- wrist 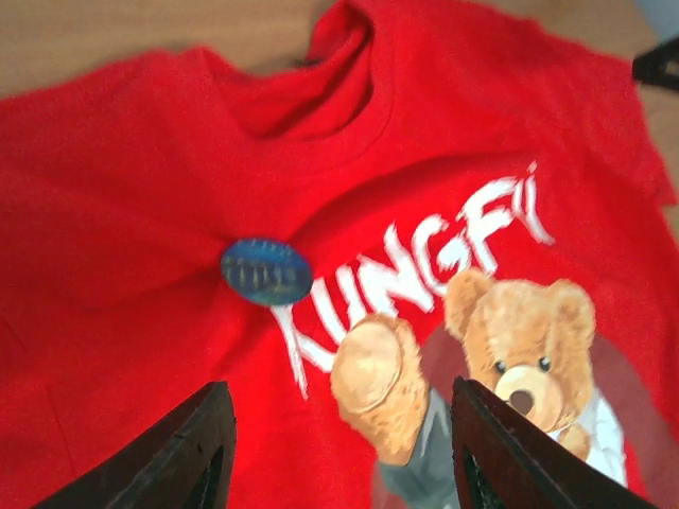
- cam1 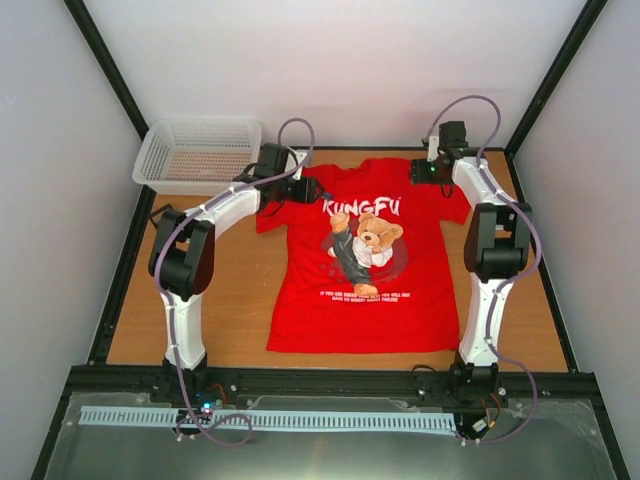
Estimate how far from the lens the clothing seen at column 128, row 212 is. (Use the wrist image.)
19.6 centimeters
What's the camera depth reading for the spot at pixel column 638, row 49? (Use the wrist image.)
48.6 centimeters
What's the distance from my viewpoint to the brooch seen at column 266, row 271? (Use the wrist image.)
20.4 centimeters
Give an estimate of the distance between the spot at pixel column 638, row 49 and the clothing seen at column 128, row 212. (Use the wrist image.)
58.5 centimeters
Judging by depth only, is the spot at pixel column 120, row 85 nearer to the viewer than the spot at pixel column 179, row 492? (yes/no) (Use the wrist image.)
no
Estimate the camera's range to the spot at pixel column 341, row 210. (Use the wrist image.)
24.8 centimeters
